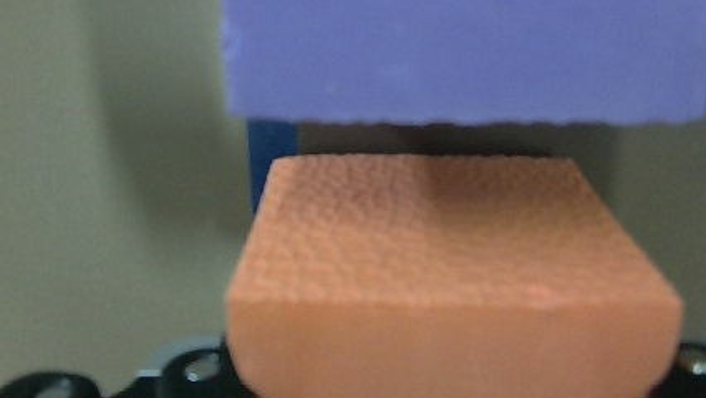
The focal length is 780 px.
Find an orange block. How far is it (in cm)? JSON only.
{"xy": [454, 332], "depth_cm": 10.2}
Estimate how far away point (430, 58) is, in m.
0.09
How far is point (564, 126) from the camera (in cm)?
15.7
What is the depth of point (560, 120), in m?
0.09
